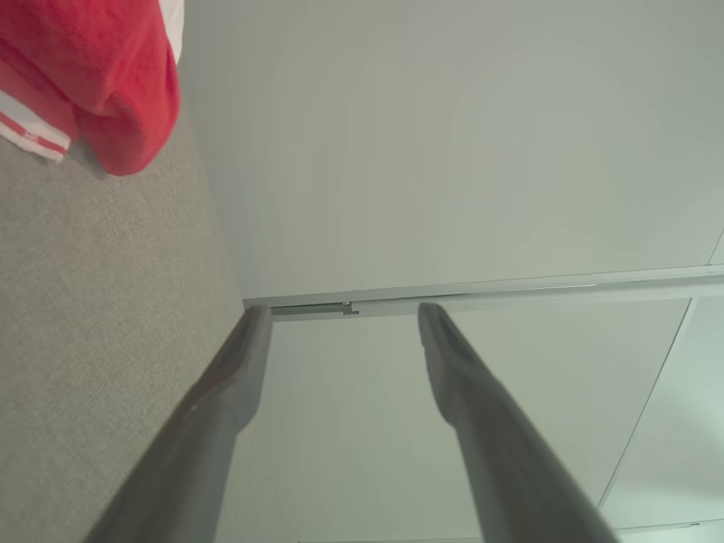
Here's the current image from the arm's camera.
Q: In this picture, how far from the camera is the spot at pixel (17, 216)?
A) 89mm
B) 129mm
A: B) 129mm
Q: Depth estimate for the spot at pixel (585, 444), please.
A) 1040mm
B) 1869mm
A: A) 1040mm
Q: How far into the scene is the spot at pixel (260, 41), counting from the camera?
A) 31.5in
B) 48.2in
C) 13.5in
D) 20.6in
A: D) 20.6in
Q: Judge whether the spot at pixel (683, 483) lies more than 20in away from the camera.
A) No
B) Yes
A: B) Yes
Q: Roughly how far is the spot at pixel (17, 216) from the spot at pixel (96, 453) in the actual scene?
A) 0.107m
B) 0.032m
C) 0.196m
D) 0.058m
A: A) 0.107m
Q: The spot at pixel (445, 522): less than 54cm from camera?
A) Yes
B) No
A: B) No
